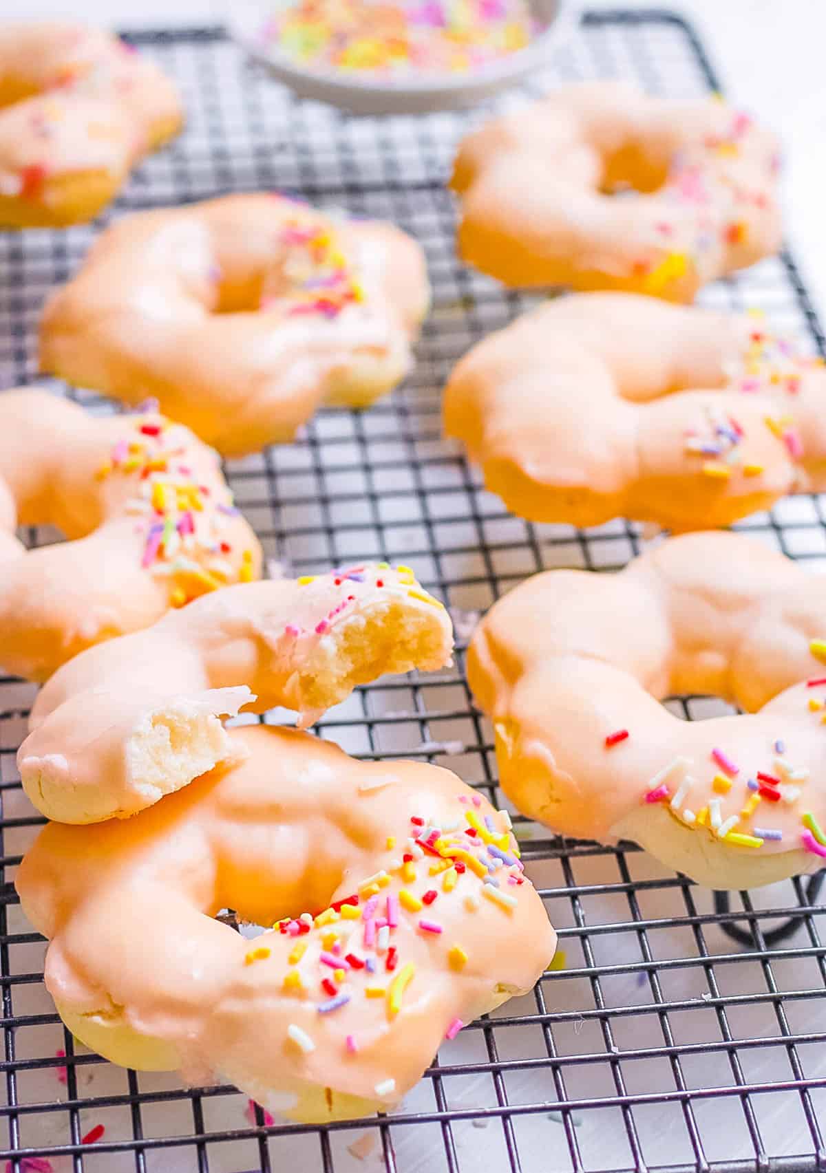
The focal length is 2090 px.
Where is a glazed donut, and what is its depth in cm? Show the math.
Location: (298, 975)
Edges: (49, 938), (542, 909)
Span in the image = √((542 − 49)² + (938 − 909)²) = 494 px
Physical span ≈ 8.2 cm
Depth = focal length × physical span / span in the image = 2090 × 8.2 / 494 = 34.7 cm
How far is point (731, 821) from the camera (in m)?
0.362
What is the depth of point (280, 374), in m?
0.449
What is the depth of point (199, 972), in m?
0.340
